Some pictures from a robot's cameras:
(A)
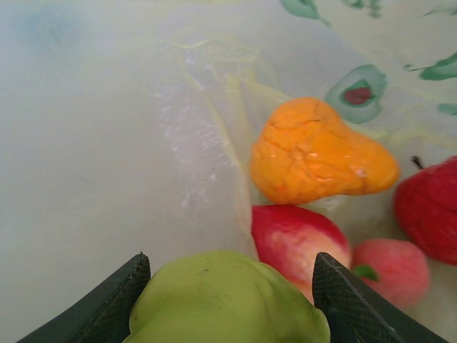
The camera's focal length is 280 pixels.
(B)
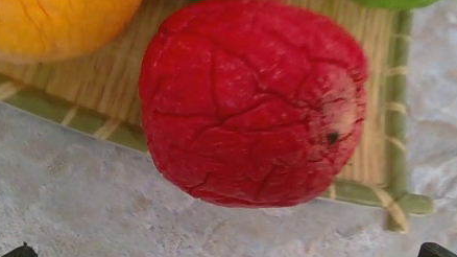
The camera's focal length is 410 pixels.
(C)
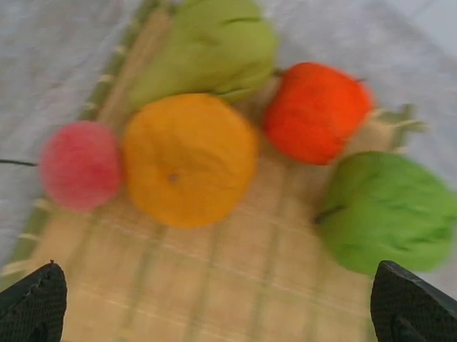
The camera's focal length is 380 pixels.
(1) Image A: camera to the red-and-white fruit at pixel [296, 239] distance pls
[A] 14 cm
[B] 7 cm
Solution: A
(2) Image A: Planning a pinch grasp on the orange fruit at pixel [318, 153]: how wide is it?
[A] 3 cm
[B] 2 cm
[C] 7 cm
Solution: C
